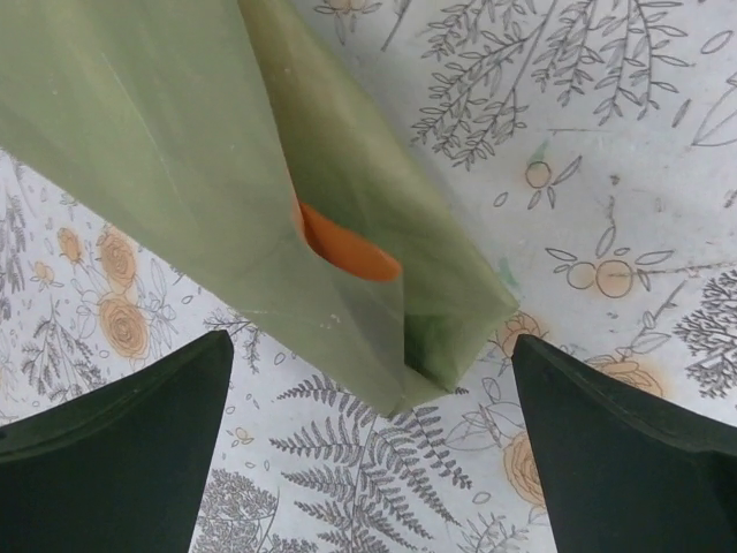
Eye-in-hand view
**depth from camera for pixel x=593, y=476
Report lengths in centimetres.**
9.4 cm

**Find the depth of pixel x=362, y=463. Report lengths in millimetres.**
231 mm

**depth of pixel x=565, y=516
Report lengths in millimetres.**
109 mm

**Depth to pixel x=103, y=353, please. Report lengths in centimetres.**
30.1 cm

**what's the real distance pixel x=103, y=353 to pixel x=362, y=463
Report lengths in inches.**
7.0 in

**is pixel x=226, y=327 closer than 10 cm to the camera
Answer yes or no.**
no

